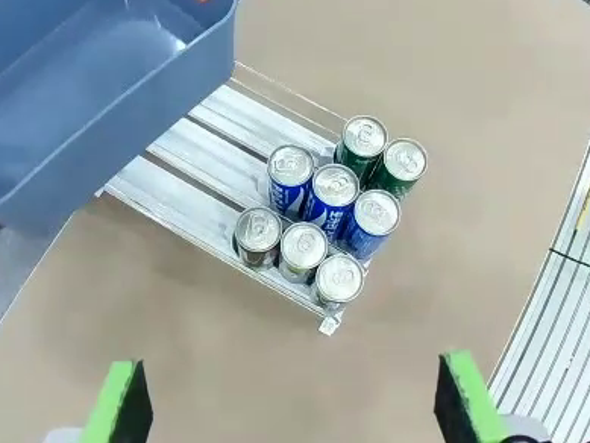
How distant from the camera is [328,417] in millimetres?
657

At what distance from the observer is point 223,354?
67.2 centimetres

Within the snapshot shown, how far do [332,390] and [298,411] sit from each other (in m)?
0.052

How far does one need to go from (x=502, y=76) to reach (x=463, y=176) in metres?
0.193

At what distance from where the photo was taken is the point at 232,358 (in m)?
0.671

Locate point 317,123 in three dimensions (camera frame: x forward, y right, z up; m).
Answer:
(0.757, 0.032, 0.137)

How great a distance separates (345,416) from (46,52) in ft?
1.816

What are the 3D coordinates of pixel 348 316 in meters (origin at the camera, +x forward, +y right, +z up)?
(0.691, 0.068, -0.122)

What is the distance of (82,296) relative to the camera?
0.681m

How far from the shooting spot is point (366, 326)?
0.689 meters

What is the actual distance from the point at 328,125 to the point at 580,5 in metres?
0.554

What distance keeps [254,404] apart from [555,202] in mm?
516

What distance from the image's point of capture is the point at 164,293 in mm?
688

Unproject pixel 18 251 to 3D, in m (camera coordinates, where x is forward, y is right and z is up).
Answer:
(1.604, -0.887, -0.097)

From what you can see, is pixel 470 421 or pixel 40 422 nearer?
pixel 470 421

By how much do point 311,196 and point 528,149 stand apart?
15.40 inches

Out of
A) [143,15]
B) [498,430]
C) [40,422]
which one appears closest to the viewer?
[498,430]

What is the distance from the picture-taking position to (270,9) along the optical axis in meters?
0.805

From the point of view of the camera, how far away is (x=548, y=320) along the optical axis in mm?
844

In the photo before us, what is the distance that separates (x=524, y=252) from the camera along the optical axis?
2.382 ft

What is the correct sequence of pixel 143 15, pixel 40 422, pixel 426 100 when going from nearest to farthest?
pixel 143 15, pixel 40 422, pixel 426 100

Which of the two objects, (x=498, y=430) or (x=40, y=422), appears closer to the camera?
(x=498, y=430)

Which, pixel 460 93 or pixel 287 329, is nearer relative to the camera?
pixel 287 329
